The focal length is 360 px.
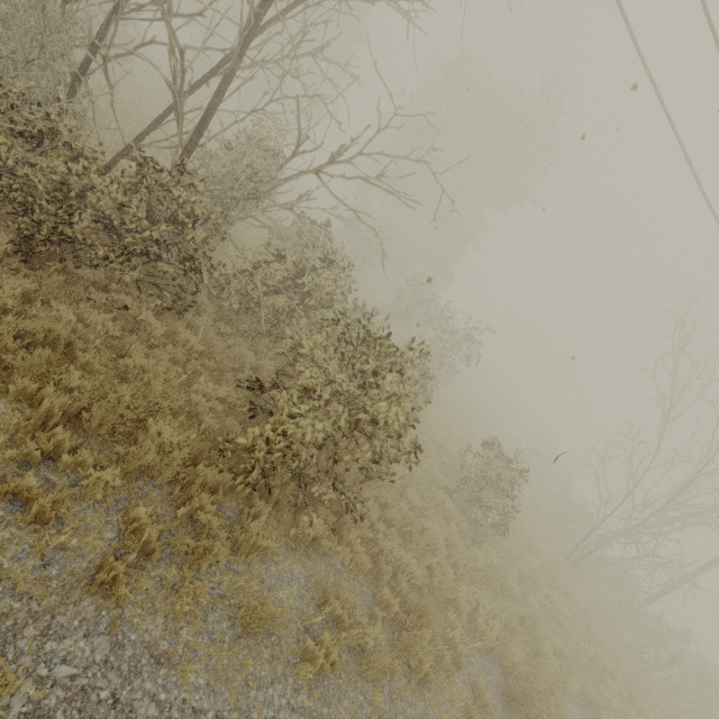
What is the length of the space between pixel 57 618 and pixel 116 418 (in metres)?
2.13

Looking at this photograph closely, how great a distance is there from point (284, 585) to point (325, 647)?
0.89 m

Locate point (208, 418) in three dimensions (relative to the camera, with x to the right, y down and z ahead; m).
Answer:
(-2.53, 0.99, 6.01)

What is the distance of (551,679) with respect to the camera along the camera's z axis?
7.29 m

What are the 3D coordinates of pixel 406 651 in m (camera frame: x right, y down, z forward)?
(0.70, 4.41, 5.43)

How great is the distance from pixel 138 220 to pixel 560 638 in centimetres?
1318

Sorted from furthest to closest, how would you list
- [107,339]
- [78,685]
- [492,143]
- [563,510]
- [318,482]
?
[492,143], [563,510], [318,482], [107,339], [78,685]

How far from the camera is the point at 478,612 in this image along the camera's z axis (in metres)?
7.57

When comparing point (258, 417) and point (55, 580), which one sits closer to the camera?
point (55, 580)

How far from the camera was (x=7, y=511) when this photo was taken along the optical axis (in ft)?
11.0

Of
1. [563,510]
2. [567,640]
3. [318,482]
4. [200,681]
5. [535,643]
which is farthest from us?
[563,510]

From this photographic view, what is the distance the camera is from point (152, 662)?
337 cm

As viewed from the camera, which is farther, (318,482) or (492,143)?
(492,143)

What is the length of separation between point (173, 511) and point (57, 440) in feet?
4.99

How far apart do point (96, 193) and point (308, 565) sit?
6.53 meters

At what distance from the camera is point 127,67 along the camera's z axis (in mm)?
18781

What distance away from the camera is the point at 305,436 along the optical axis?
5.31 meters

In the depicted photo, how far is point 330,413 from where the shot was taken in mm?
5328

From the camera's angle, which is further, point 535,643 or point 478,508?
point 478,508

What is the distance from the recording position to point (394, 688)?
504cm

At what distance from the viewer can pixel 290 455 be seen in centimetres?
650

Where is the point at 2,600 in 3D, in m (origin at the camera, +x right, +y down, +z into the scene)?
(-2.94, 1.98, 2.96)
